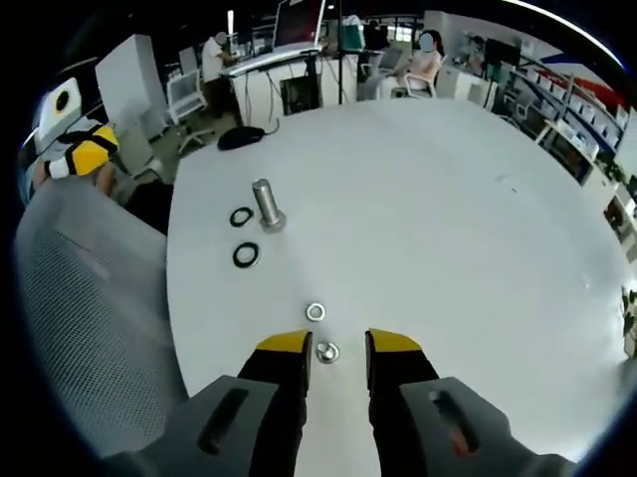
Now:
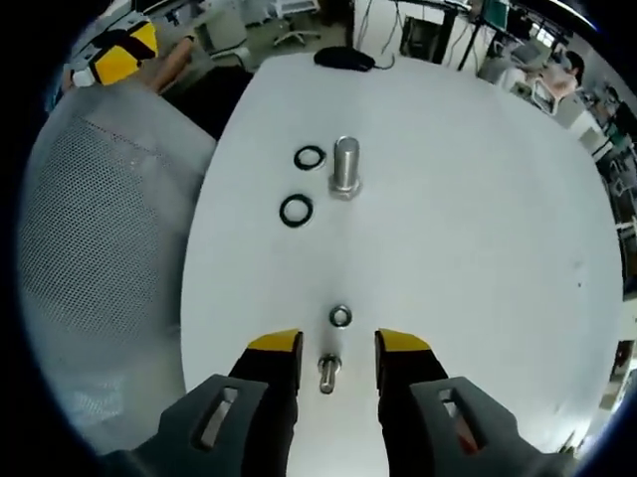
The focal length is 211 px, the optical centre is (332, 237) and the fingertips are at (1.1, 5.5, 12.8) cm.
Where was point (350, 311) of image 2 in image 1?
[321, 306]
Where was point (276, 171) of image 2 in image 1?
[219, 235]
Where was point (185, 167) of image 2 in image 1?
[147, 259]
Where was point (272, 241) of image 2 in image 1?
[236, 284]
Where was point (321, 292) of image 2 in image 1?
[290, 301]
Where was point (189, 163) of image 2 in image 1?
[150, 258]
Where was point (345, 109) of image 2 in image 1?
[255, 173]
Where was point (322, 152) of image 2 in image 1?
[250, 210]
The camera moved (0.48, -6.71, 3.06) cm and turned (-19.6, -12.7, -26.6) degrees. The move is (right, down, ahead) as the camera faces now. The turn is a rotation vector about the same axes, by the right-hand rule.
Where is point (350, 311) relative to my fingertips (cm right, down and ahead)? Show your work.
Match in image 1: (321, 306)
Lens distortion: small
Without the rotation = (321, 306) rotated by (19.6, 12.7, 26.6) degrees = (354, 233)
Shift in y = 233 - 311 = -78 px
Pixels from centre = 233 - 237 = -4 px
Depth = (focal length × move down - pixels from centre × move ahead) / shift = (211 × (-6.71) - (-4) × 3.06) / (-78) = (-1415.81 - (-12.24)) / (-78) = -1403.57 / (-78) = 18.0 cm
Right of the camera ≈ 1.6 cm
Down from the camera ≈ 6.6 cm
From the fingertips = (right, down, depth) - fingertips = (1.6, 6.6, 18.0) - (1.1, 5.5, 12.8) = (0.5, 1.1, 5.2) cm
Is that point where the fingertips would close? no
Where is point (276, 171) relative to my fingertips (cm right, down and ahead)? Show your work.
Match in image 1: (219, 235)
Lens distortion: small
Without the rotation = (219, 235) rotated by (19.6, 12.7, 26.6) degrees = (294, 123)
Shift in y = 123 - 171 = -48 px
Pixels from centre = 123 - 237 = -114 px
Depth = (focal length × move down - pixels from centre × move ahead) / shift = (211 × (-6.71) - (-114) × 3.06) / (-48) = (-1415.81 - (-348.84)) / (-48) = -1066.97 / (-48) = 22.2 cm
Right of the camera ≈ -6.3 cm
Down from the camera ≈ -7.4 cm
From the fingertips = (right, down, depth) - fingertips = (-6.3, -7.4, 22.2) - (1.1, 5.5, 12.8) = (-7.4, -12.9, 9.4) cm
Is that point where the fingertips would close? no
